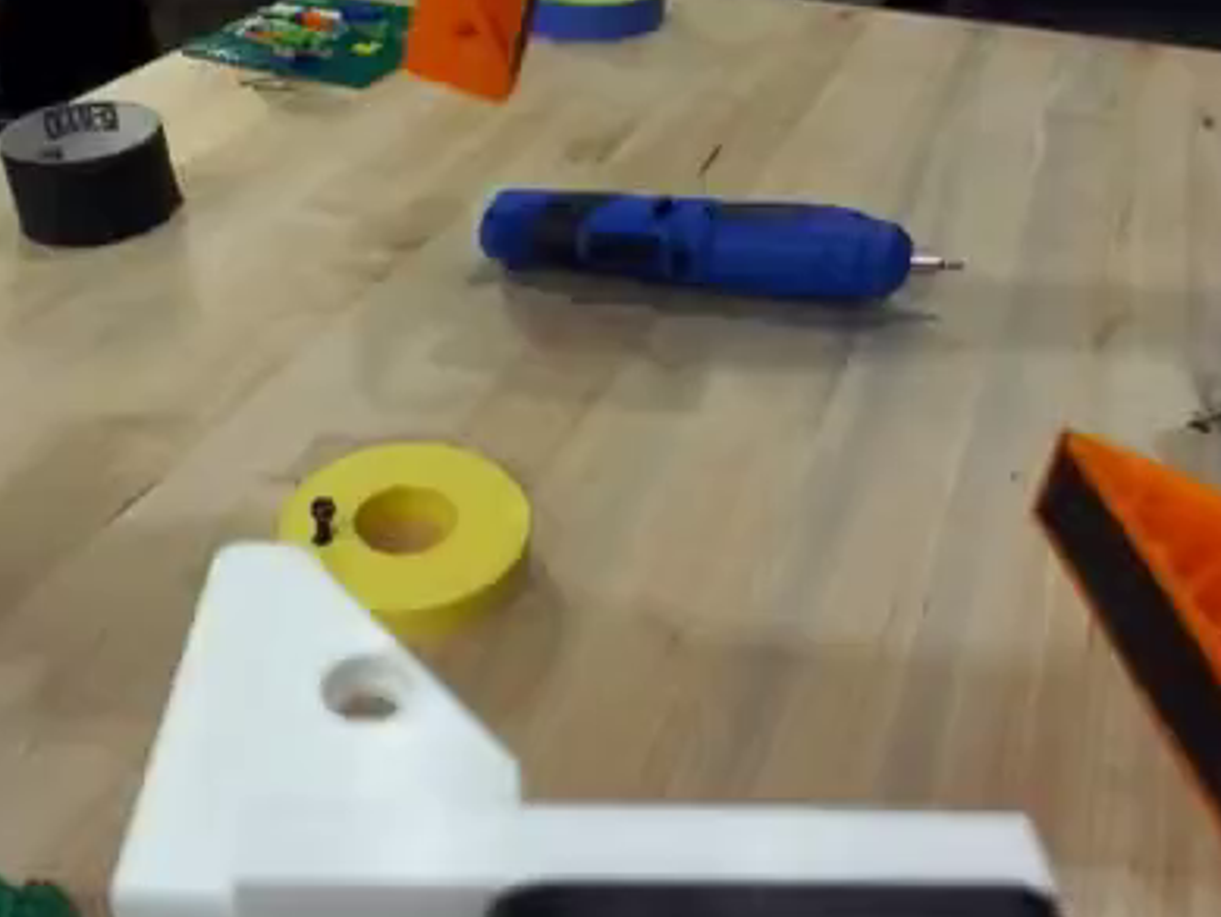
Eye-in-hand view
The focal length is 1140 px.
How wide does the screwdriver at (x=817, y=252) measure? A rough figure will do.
about 0.04 m

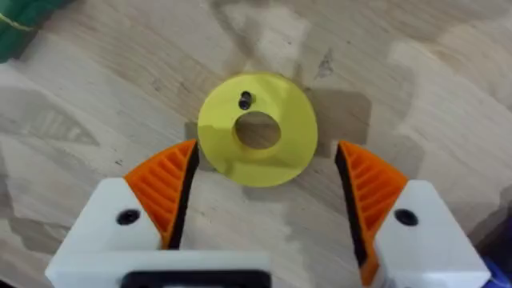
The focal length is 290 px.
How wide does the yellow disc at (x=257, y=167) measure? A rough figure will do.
about 0.09 m

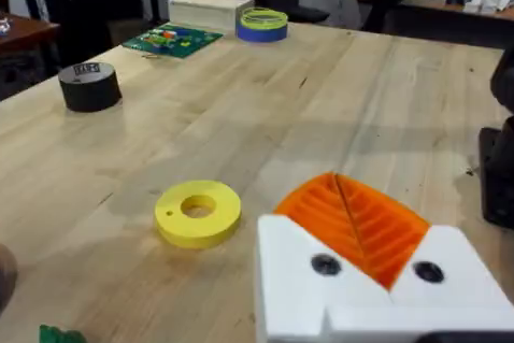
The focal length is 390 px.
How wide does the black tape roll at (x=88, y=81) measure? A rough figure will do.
about 0.08 m

